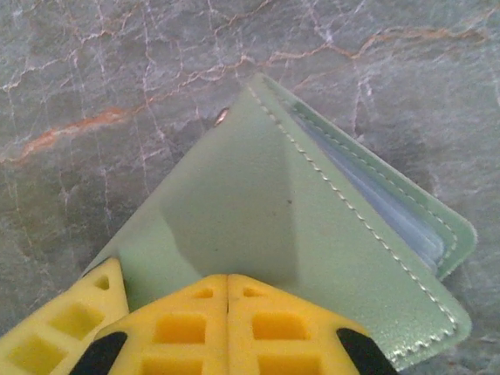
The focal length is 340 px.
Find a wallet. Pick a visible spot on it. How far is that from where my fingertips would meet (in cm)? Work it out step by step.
Where the fingertips would meet: at (229, 291), depth ≈ 9.3 cm
Wallet: at (277, 200), depth ≈ 9.2 cm
Ahead = object depth - fingertip depth = 9.2 - 9.3 = -0.1 cm
Right of the fingertips ≈ 1.3 cm
Down from the fingertips ≈ -2.5 cm
Straight-line distance = √(ahead² + right² + down²) = √((-0.1)² + 1.3² + (-2.5)²) = 2.8 cm
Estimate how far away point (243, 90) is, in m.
0.109
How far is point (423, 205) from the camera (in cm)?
9.0
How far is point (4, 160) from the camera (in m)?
0.148
